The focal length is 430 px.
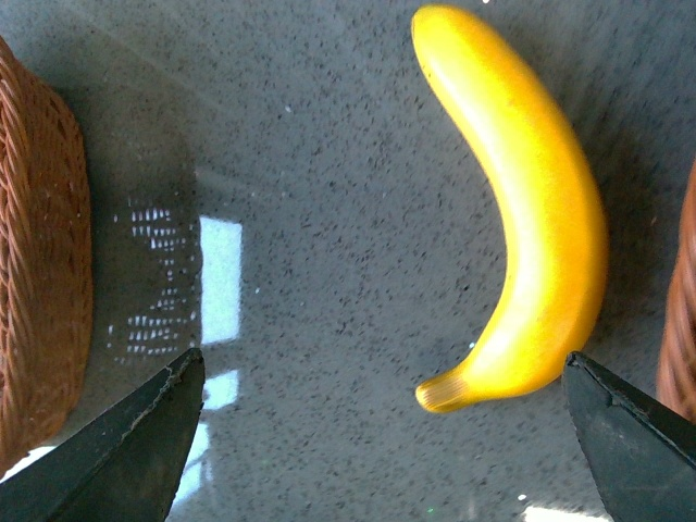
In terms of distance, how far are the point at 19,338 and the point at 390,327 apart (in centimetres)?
18.5

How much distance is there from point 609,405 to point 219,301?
0.731 feet

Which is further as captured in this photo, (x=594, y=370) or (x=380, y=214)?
(x=380, y=214)

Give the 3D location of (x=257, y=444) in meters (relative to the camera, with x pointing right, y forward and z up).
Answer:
(-0.053, 0.252, -0.104)

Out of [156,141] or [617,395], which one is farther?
[156,141]

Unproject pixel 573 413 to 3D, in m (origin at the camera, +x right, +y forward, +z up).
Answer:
(0.051, 0.097, -0.033)

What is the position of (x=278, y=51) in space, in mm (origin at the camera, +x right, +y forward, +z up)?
(-41, 259, 129)

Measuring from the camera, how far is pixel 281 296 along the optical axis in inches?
9.91

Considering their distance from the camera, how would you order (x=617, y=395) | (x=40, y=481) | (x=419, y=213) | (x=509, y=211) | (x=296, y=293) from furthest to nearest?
(x=296, y=293) > (x=419, y=213) > (x=509, y=211) > (x=617, y=395) > (x=40, y=481)

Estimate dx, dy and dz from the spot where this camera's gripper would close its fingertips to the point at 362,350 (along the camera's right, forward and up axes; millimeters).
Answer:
(0, 134, -24)

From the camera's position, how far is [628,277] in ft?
0.64

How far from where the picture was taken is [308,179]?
249mm

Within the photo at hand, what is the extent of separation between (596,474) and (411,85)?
0.20 metres

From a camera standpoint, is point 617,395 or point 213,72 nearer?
point 617,395

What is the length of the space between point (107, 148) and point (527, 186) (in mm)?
274

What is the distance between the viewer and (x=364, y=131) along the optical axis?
0.785 feet

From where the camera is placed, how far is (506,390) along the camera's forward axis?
18.4 cm

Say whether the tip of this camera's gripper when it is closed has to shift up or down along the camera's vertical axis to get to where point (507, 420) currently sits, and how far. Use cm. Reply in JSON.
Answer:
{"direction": "down", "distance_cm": 5.3}

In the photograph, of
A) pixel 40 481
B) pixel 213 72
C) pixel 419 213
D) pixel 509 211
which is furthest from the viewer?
pixel 213 72

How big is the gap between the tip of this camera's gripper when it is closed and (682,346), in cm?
10.1

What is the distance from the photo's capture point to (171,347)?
274 millimetres

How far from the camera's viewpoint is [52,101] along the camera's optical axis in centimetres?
28.6

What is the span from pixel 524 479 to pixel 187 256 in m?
0.23

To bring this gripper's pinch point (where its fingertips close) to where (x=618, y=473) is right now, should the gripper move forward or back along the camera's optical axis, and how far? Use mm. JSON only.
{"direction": "back", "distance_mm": 18}

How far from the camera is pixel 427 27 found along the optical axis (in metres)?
0.20

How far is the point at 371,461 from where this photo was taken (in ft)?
0.76

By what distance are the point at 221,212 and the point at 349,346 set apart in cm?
11.4
